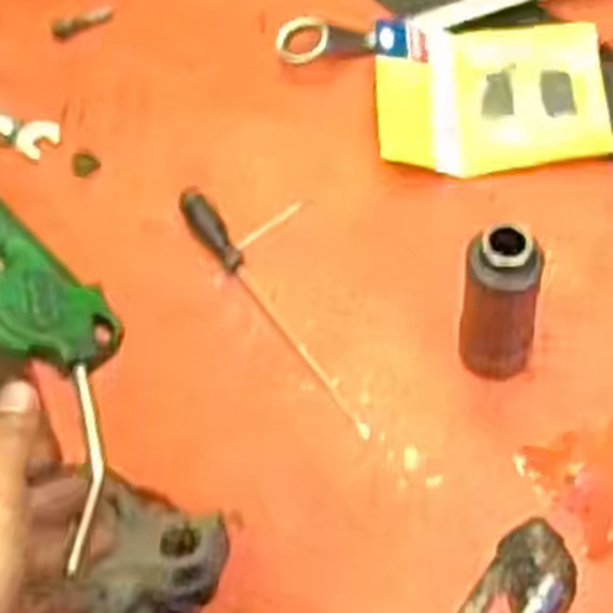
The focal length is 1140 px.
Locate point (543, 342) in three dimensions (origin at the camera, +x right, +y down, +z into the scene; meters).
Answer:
(0.178, 0.027, 0.848)

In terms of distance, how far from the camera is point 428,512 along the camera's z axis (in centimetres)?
79.7

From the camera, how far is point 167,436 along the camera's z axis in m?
0.830

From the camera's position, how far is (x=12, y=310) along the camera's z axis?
529mm

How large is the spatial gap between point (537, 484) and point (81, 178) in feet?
1.470

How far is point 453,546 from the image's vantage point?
0.782 m

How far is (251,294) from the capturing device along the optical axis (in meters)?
0.885

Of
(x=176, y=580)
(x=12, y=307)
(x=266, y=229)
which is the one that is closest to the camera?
(x=12, y=307)

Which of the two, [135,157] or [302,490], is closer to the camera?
[302,490]

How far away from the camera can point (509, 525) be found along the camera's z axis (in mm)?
786

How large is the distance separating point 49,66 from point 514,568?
59.4 cm

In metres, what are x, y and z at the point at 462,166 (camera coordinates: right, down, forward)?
(0.131, -0.118, 0.943)

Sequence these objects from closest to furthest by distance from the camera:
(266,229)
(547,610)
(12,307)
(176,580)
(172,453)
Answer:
(12,307), (176,580), (547,610), (172,453), (266,229)

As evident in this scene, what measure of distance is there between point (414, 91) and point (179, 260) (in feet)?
0.831

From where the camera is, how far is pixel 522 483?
79.9 centimetres

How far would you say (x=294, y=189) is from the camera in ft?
3.052

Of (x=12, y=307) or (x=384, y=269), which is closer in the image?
(x=12, y=307)

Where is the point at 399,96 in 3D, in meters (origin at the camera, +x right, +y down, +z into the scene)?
(0.080, -0.182, 0.971)

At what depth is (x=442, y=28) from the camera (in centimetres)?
100.4

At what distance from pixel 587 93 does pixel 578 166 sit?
78 millimetres

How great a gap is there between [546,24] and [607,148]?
15.0cm

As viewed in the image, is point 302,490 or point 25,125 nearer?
point 302,490

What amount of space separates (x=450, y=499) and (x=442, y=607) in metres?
0.076
